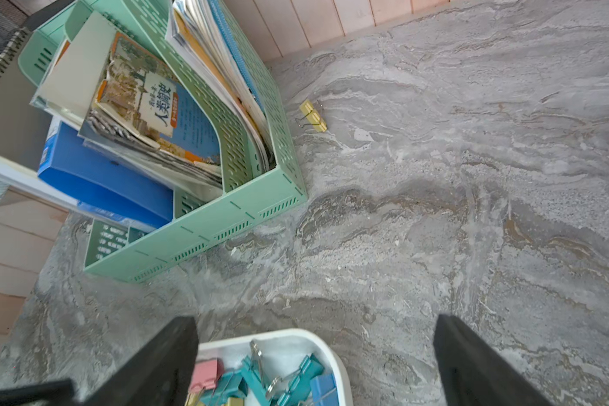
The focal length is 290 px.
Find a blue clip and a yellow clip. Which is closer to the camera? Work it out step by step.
Blue clip: at (231, 387), depth ≈ 32.8 cm
Yellow clip: at (306, 107), depth ≈ 45.4 cm
Comparison: 32.8 < 45.4
Closer to the camera: blue clip
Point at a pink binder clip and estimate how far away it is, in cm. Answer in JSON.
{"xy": [208, 372], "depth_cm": 34.2}
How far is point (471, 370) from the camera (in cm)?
7.7
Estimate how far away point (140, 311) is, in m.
0.45
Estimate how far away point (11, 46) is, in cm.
36.7
